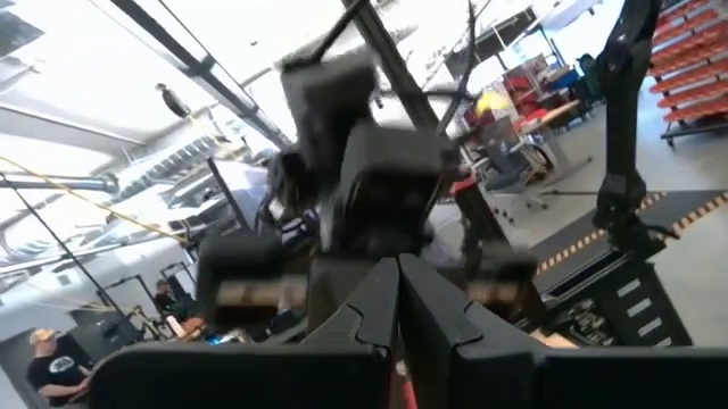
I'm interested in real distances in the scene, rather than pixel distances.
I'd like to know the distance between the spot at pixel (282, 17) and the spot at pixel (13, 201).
3.20m
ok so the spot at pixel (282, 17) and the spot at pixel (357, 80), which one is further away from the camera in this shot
the spot at pixel (282, 17)
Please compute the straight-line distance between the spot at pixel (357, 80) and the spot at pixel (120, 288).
5.38m
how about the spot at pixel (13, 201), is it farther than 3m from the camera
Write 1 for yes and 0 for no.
1
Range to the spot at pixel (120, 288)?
4.52m
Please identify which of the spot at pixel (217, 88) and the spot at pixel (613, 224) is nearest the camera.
the spot at pixel (613, 224)
